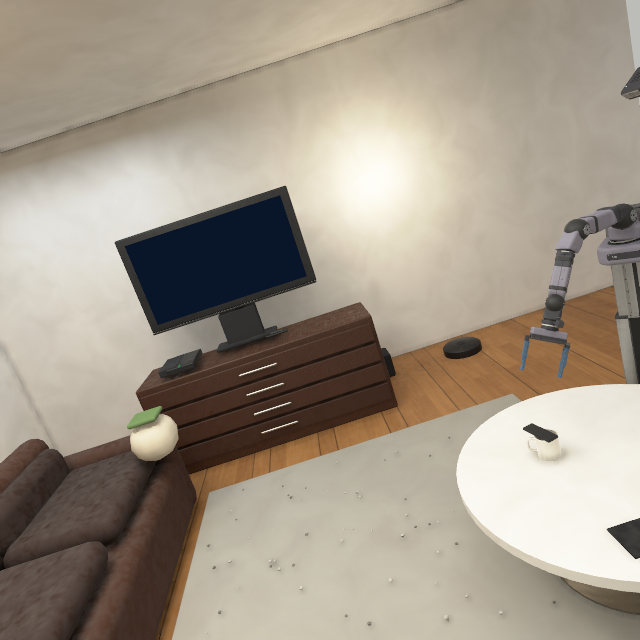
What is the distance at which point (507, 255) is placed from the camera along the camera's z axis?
179.84 inches

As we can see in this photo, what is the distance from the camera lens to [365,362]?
3.61 meters

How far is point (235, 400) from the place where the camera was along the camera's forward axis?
360.9cm

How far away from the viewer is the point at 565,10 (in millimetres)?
4092

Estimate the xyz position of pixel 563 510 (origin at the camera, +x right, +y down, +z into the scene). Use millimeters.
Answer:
(843, 659, 1659)

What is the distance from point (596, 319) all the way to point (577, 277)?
27.55 inches

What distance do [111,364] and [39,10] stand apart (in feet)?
10.16

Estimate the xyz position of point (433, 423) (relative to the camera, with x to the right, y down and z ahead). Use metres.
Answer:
(0.784, 0.715, 3.309)

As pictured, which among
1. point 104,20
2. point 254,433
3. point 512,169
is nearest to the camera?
point 104,20

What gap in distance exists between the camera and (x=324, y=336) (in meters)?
3.56

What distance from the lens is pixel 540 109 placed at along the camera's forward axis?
14.012ft

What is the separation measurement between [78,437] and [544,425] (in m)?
4.27

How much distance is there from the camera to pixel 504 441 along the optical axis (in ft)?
6.98

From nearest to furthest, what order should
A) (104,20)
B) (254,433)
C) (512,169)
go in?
(104,20), (254,433), (512,169)

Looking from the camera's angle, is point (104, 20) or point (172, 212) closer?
point (104, 20)

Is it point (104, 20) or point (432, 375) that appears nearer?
point (104, 20)

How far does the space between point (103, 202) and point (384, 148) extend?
251.3cm

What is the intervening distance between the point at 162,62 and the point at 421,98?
7.139 feet

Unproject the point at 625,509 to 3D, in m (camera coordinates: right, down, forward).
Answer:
(1.009, 0.626, 1.582)

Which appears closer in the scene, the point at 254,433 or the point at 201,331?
the point at 254,433

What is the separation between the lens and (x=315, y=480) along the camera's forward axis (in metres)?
3.10

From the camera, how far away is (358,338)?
3565mm

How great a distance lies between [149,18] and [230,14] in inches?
20.02
